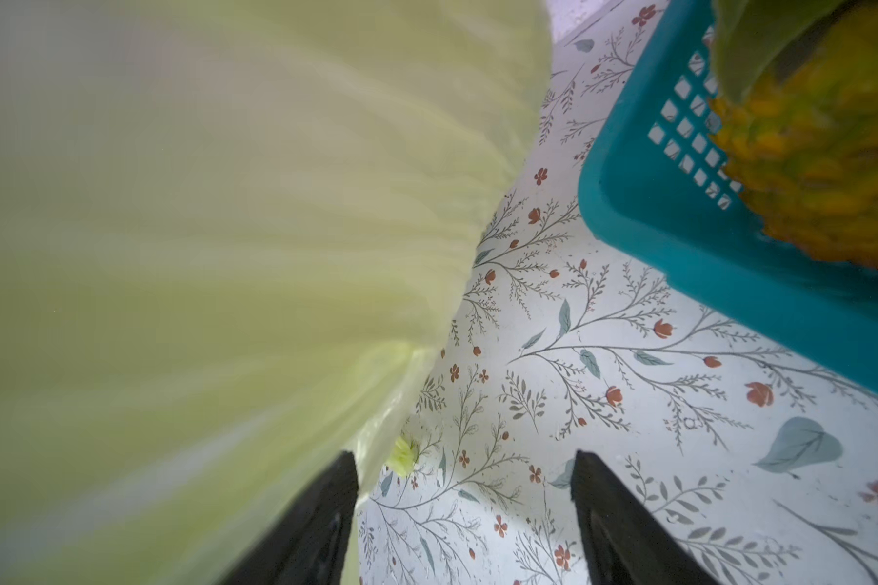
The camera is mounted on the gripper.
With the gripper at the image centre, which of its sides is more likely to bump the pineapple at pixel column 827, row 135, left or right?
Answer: right
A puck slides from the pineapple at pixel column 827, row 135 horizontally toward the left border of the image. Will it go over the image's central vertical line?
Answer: yes
